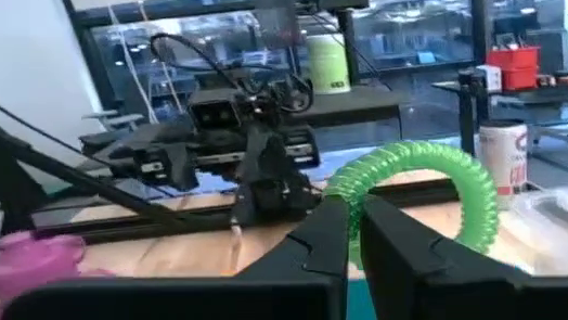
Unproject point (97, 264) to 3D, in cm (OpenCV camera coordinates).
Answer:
(-28.1, 15.7, 55.3)

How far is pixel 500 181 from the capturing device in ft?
1.600

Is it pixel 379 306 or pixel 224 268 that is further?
pixel 224 268

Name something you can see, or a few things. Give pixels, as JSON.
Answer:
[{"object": "green ring", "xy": [436, 184]}]

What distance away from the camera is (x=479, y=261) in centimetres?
5.9

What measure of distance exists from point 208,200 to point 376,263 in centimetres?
59.2

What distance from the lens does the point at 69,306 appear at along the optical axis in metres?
0.036

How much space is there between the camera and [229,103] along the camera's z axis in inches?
15.94

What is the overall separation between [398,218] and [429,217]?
489 mm

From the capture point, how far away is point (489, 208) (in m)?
0.122

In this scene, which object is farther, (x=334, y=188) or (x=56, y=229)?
(x=56, y=229)

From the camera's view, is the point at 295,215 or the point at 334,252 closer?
the point at 334,252

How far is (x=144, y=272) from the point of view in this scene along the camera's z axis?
508 millimetres

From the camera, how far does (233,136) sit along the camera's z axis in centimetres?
42.5

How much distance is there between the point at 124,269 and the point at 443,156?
1.701 ft

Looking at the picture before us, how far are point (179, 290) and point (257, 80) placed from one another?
0.436 m

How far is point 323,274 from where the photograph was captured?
0.057m

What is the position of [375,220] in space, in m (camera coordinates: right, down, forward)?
(0.022, 0.014, 0.083)
